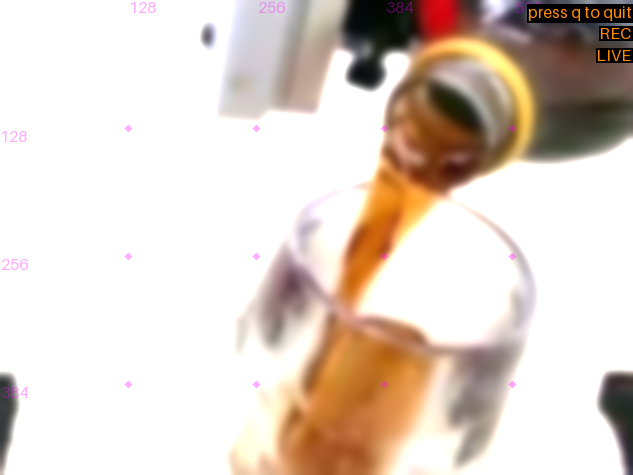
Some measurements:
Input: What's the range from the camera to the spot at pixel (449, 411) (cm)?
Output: Roughly 19.0 cm.
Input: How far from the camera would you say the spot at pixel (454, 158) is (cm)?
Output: About 19.2 cm.
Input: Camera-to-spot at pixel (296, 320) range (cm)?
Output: It's 19.2 cm away.
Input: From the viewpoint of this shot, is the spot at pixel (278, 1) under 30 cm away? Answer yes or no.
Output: yes
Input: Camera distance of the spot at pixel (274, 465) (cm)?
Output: Estimated at 20.5 cm.
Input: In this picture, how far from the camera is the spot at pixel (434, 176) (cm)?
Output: It's about 19.4 cm away.
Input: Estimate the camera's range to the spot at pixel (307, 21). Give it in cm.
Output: The camera is 20.3 cm from the spot at pixel (307, 21).
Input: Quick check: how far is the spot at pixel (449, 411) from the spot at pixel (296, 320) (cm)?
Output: Roughly 3.8 cm in a straight line.
